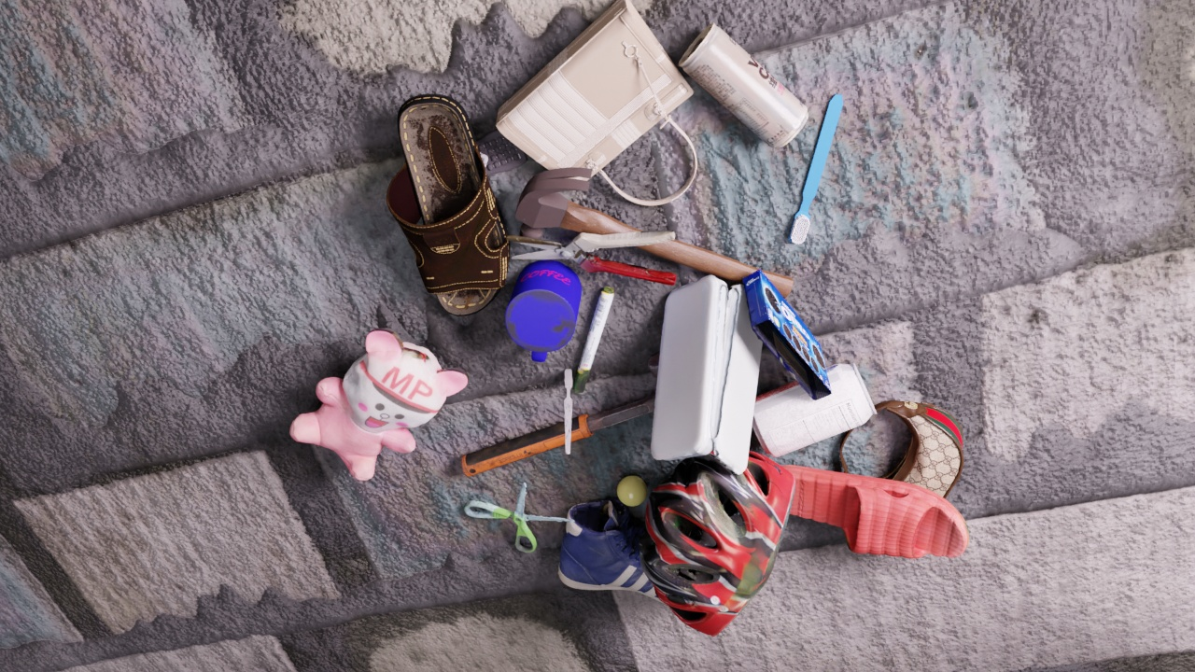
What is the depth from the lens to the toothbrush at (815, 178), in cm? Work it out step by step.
Opposite edges: (837, 94), (796, 244)
Actual span across the view ≈ 16.8 cm
Apparent span = √((837 − 796)² + (244 − 94)²) = 156 px
Focal length ≈ 860 px
Distance = focal length × actual span / apparent span = 860 × 16.8 / 156 = 92.6 cm
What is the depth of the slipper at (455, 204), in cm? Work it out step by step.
Opposite edges: (407, 100), (479, 310)
Actual span across the view ≈ 24.4 cm
Apparent span = √((479 − 407)² + (310 − 100)²) = 222 px
Distance = focal length × actual span / apparent span = 860 × 24.4 / 222 = 94.5 cm
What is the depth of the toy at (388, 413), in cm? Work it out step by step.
Opposite edges: (423, 346), (336, 453)
Actual span across the view ≈ 17.1 cm
Apparent span = √((423 − 336)² + (453 − 346)²) = 138 px
Distance = focal length × actual span / apparent span = 860 × 17.1 / 138 = 106.6 cm
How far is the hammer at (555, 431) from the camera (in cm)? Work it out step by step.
Opposite edges: (462, 470), (656, 368)
Actual span across the view ≈ 28.2 cm
Apparent span = √((656 − 462)² + (470 − 368)²) = 219 px
Distance = focal length × actual span / apparent span = 860 × 28.2 / 219 = 110.7 cm
